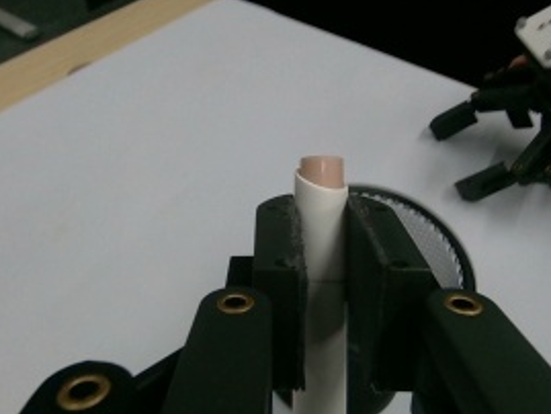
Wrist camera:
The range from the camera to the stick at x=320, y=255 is 4.0 in.
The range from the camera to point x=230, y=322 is 2.6 in.
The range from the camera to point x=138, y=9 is 22.7 in.
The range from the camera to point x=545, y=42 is 11.8 in.
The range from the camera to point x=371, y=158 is 15.3 in.
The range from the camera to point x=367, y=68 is 19.3 in.
